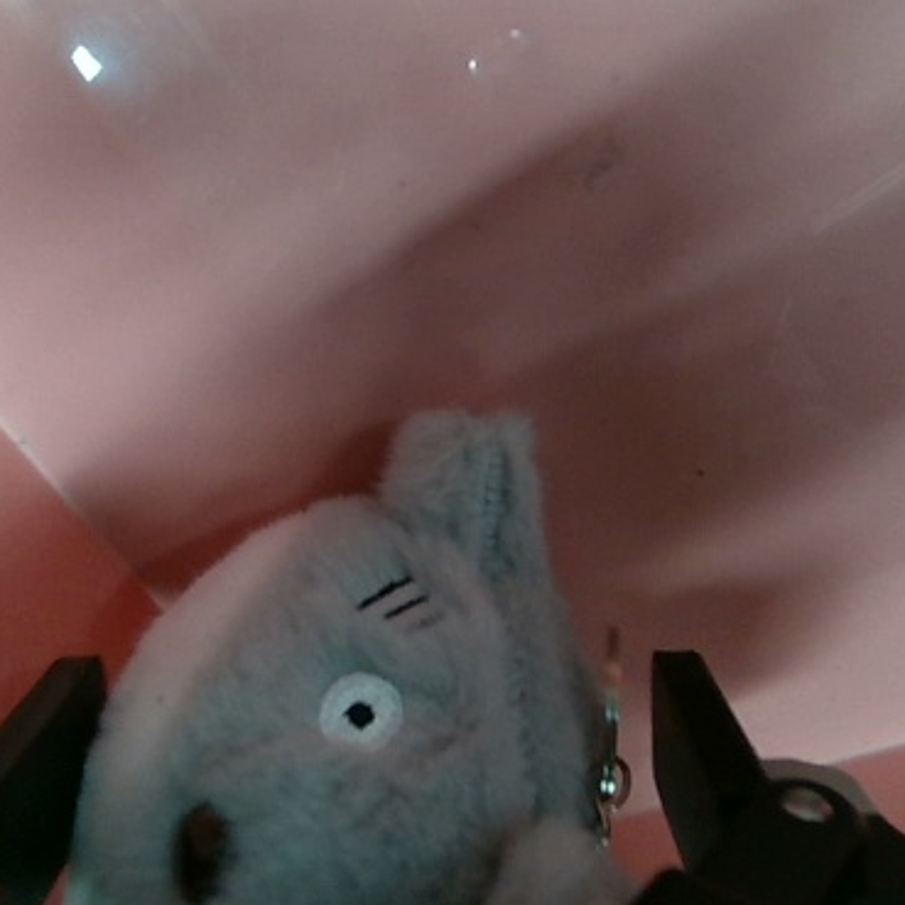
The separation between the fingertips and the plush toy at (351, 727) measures 42 millimeters.
